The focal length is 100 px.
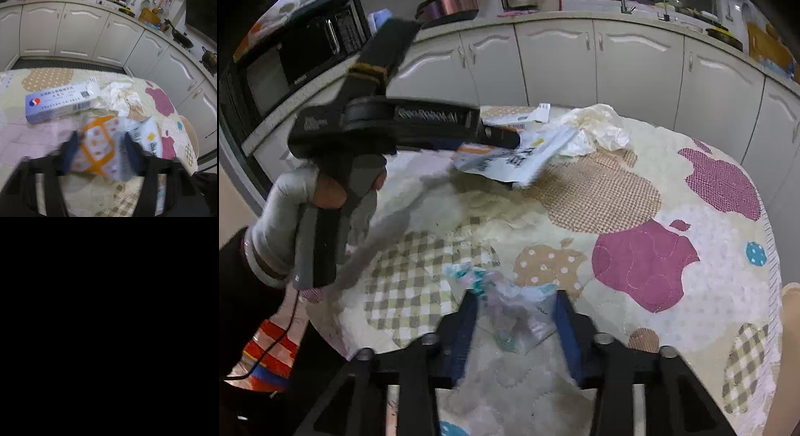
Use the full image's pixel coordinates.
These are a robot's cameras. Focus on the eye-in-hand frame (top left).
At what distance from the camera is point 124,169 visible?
9.2cm

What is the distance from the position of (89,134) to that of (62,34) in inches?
45.21

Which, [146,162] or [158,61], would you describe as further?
[158,61]

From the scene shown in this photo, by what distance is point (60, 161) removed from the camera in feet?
0.213

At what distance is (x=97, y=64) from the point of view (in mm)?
1245

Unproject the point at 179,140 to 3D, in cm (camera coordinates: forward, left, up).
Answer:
(23.1, -20.2, -8.8)

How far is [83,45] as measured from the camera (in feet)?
3.229

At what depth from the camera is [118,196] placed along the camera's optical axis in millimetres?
105

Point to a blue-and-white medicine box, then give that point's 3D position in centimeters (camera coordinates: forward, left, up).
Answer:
(62, 101), at (13.4, 6.4, 0.9)

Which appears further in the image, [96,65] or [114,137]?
[96,65]

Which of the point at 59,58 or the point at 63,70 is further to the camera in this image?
the point at 59,58

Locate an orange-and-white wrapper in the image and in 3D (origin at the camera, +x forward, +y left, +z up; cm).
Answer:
(97,142), at (10.2, 1.1, -3.5)

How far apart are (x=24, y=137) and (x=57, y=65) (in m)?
1.106

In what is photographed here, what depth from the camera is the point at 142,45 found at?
1017 mm

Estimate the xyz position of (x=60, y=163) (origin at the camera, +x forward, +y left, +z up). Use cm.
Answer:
(6.3, 3.6, -4.2)

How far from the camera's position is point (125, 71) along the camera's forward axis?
1388 millimetres

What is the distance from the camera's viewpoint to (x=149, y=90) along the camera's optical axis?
0.307 m

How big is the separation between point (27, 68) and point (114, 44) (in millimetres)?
1028

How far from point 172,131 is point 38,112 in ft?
0.989
